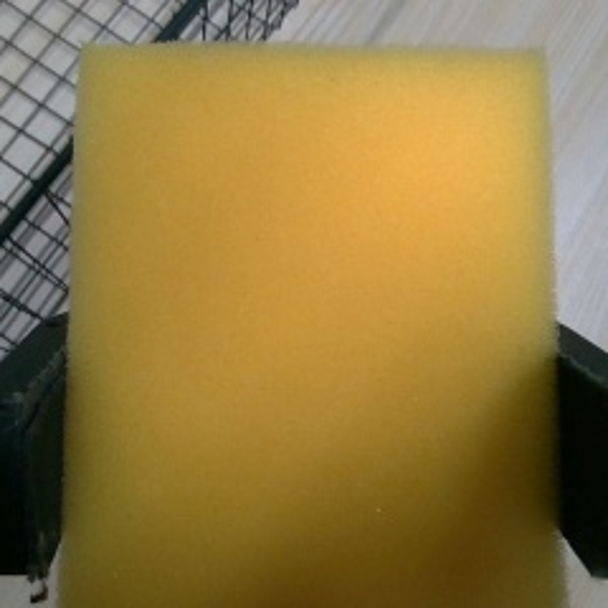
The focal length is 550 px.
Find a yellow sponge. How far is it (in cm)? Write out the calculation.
Pixel: (312, 330)
Edge pixels: (69, 326), (553, 326)
Size in pixels = 553 − 69 = 484 px
True size ≈ 6.9 cm
Depth = focal length × true size ÷ size in pixels = 550 × 6.9 ÷ 484 = 7.8 cm
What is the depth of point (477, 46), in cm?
22.5
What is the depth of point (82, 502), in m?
0.075
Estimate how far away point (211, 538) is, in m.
0.074
